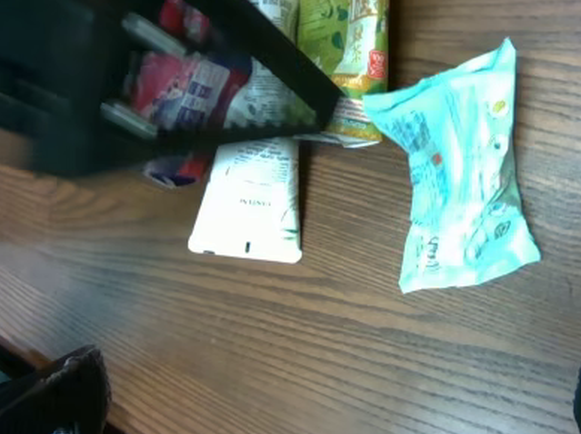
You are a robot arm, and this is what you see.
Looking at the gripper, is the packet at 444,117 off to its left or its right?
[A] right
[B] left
[A] right
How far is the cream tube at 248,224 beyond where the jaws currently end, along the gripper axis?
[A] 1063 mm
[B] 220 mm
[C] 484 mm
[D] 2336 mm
[B] 220 mm
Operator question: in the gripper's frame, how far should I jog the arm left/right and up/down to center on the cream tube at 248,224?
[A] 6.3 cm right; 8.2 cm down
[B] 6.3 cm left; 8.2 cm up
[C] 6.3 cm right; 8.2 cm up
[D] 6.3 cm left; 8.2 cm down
[D] 6.3 cm left; 8.2 cm down
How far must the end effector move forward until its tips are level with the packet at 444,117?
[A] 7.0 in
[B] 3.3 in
[A] 7.0 in
